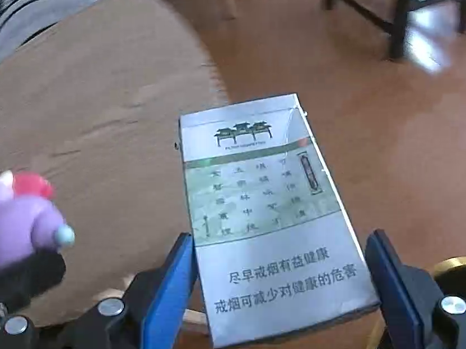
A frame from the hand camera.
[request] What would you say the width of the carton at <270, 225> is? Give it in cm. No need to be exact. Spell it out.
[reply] Five centimetres
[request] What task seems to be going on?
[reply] A gripper is holding a white and green cigarette pack beside a round table.
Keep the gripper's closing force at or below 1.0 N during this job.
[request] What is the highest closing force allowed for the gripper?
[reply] 1.0 N
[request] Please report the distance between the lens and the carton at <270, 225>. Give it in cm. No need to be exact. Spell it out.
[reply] Eleven centimetres
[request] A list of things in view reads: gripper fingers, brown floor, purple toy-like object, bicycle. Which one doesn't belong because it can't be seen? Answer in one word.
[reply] Bicycle
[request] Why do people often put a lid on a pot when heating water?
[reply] A lid traps heat, so the water boils faster.
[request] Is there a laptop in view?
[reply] No, there isn't.
